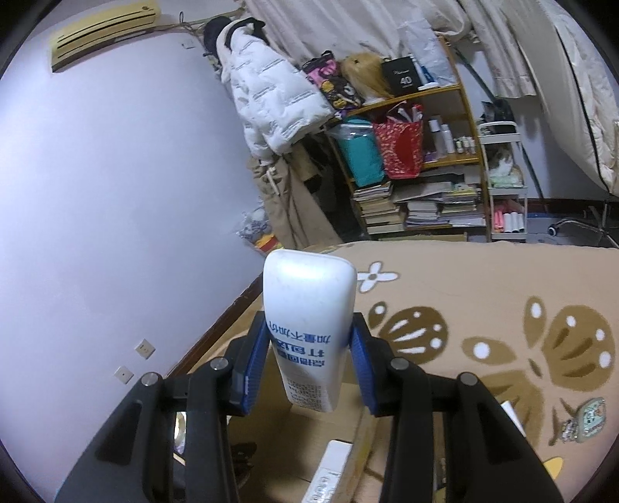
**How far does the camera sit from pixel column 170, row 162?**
106.2 centimeters.

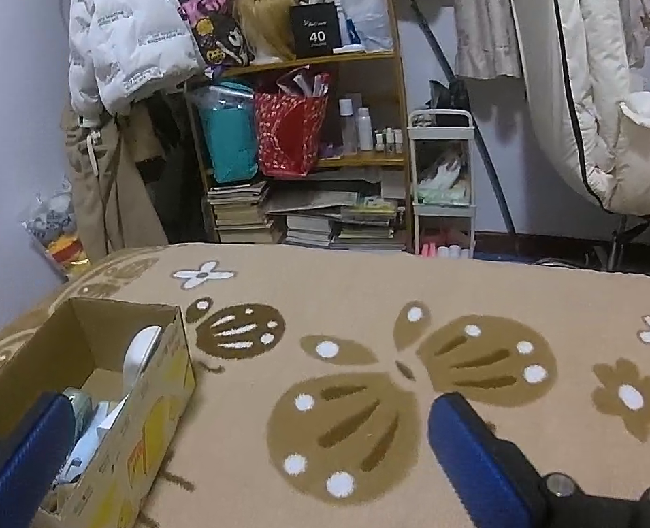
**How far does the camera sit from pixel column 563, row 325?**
48.0 centimeters.

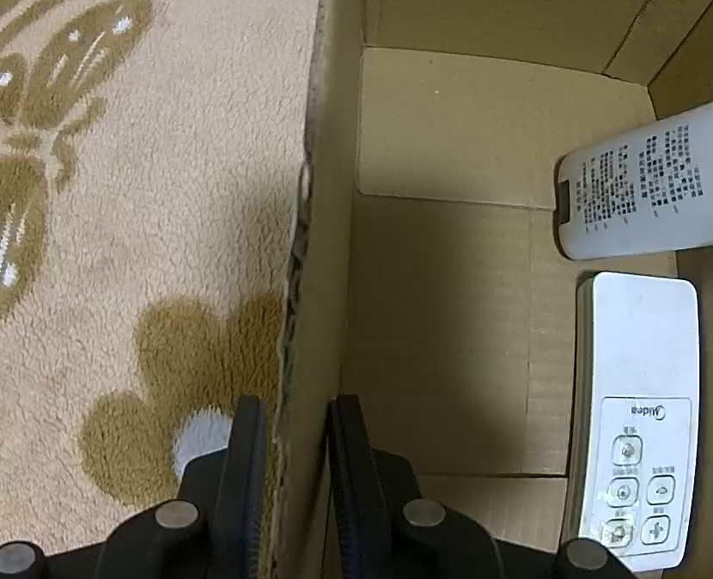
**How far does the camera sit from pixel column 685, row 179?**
13.3 centimeters.

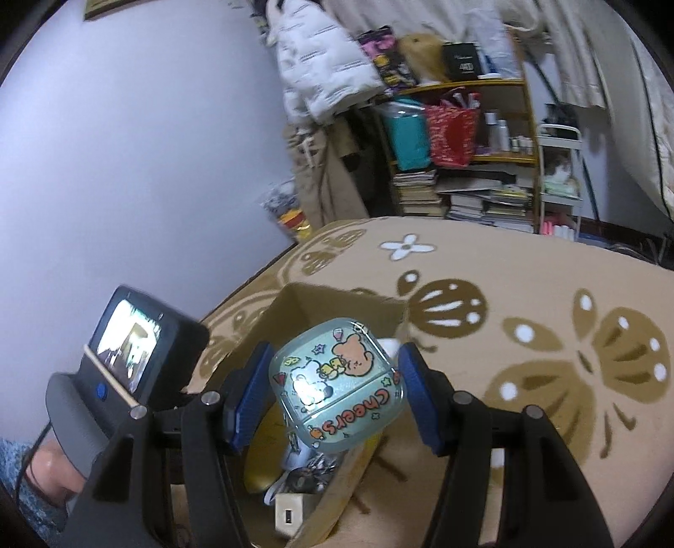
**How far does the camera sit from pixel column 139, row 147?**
80.8 centimeters.

